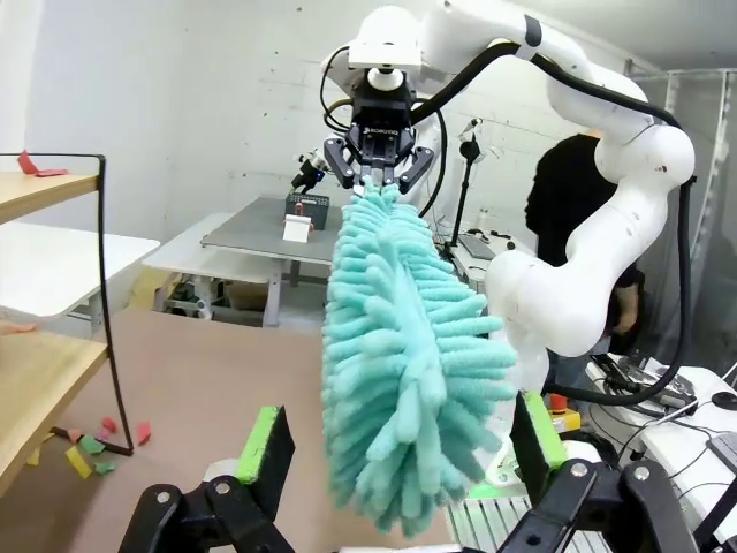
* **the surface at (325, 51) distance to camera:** 285 centimeters
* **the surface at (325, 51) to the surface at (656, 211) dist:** 294 centimeters
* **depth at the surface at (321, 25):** 278 centimeters
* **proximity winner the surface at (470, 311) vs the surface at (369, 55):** the surface at (470, 311)
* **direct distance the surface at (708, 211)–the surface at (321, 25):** 313 centimeters
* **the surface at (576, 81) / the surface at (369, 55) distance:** 31 centimeters
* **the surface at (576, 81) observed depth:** 48 centimeters
